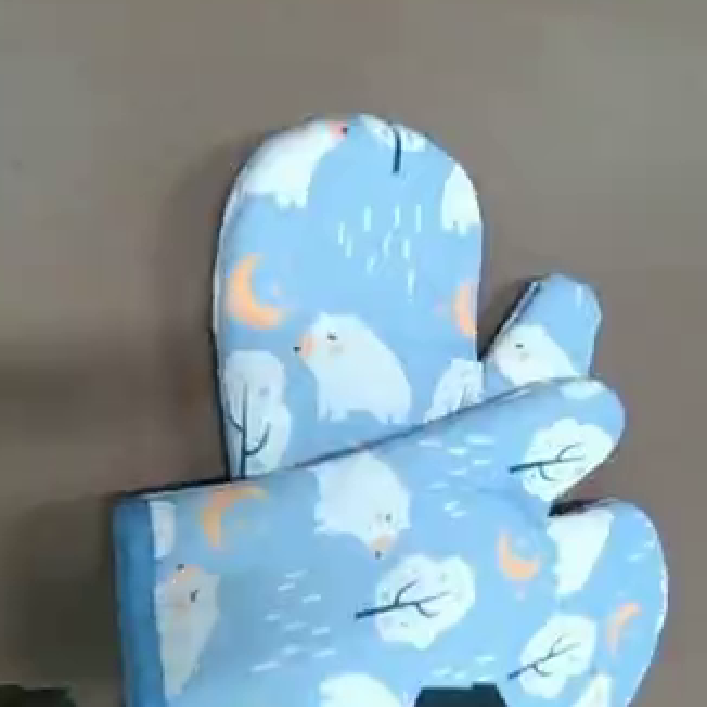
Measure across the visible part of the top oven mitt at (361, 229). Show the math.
True size ≈ 11.6 cm
Edges: (325, 119), (424, 422)
Size in the image = sqrt((424 - 325)^2 + (422 - 119)^2) = 319 px
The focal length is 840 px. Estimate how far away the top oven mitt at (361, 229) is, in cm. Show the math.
Depth = focal length * true size / size in the image = 840 * 11.6 / 319 = 30.5 cm
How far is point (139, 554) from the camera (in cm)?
27.0
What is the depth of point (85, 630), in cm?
30.4
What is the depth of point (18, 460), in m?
0.281
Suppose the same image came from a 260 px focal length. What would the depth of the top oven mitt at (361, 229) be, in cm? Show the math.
Depth = focal length * true size / size in the image = 260 * 11.6 / 319 = 9.5 cm
